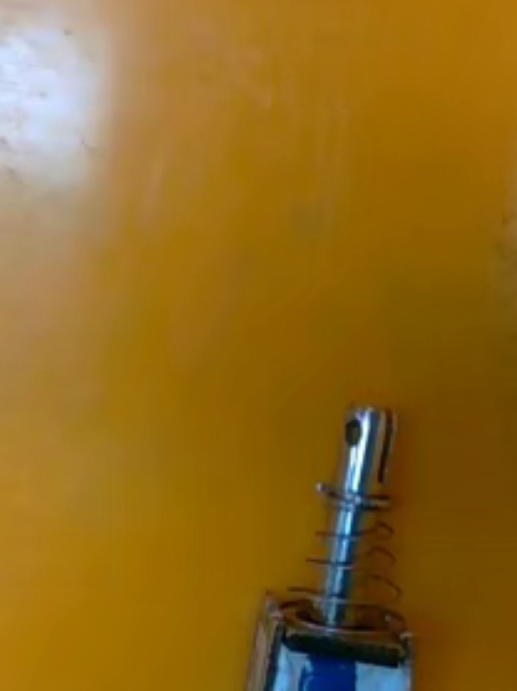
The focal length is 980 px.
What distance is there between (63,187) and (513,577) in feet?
0.22

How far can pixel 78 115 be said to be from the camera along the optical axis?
0.11 m

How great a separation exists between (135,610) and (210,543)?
12 mm

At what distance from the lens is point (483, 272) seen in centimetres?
11.1

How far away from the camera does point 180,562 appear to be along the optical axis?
0.366ft

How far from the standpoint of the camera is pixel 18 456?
0.11 metres

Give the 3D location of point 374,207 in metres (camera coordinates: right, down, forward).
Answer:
(0.013, -0.015, 0.110)

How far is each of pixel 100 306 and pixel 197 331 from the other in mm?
11

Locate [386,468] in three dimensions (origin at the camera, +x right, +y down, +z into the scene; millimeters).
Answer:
(14, 13, 106)

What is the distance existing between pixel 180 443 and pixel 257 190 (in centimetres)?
3.0

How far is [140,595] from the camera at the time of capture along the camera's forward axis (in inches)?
4.39

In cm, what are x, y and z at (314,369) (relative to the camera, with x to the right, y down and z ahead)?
(0.6, 0.3, 11.1)

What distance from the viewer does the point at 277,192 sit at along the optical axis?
10.9 centimetres

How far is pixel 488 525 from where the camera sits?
113 mm

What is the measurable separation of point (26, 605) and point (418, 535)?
0.05 metres

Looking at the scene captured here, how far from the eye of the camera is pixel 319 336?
0.11 m

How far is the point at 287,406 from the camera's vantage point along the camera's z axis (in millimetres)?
111
